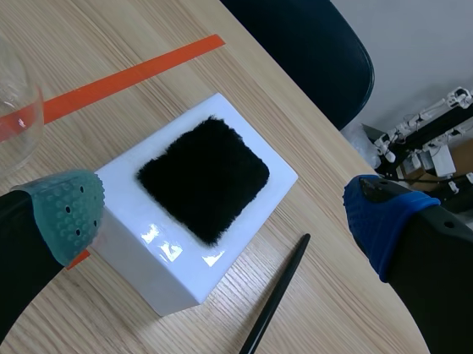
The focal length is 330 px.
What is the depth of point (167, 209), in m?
0.231
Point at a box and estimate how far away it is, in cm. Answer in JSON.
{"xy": [161, 258], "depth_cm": 21.5}
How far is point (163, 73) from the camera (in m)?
0.385
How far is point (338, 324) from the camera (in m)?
0.361
